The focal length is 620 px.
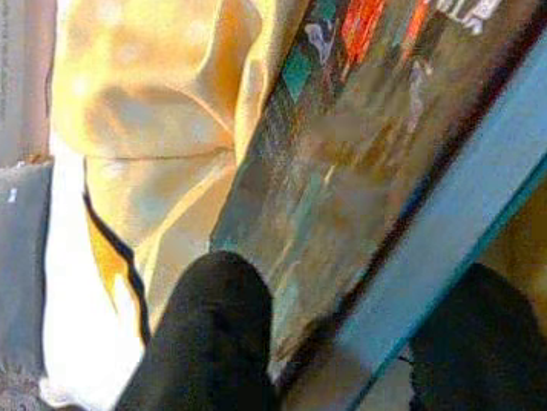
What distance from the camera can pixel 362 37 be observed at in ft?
0.431

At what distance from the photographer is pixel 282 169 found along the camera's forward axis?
0.171 metres

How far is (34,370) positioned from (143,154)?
978 mm

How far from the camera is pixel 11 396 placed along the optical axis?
3.856 ft

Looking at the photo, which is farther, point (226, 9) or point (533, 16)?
point (226, 9)

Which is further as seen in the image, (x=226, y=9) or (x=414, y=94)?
(x=226, y=9)

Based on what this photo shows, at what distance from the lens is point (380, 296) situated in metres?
0.081

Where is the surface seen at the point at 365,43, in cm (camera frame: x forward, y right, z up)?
(12.8, 1.9, 3.3)

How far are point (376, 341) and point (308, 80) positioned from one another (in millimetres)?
105

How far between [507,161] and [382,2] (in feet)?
0.218

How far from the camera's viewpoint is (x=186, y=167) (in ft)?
0.799

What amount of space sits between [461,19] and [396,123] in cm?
1.9

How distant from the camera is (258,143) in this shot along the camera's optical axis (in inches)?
8.21

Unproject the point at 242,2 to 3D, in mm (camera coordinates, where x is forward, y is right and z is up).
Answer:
(204, -10, 65)

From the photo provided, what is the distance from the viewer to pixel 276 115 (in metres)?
0.197

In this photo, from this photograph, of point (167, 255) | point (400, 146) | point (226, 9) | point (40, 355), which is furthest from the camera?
point (40, 355)

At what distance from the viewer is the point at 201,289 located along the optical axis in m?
0.085

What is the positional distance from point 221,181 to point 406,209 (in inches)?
6.60

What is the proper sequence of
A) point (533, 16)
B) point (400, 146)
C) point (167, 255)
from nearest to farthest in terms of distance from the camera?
1. point (533, 16)
2. point (400, 146)
3. point (167, 255)

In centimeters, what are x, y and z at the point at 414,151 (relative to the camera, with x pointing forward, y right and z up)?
(8.3, 1.9, 0.7)

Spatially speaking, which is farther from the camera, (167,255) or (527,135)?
(167,255)

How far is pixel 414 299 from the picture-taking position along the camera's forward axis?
78 millimetres

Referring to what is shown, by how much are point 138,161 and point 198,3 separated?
0.068 metres
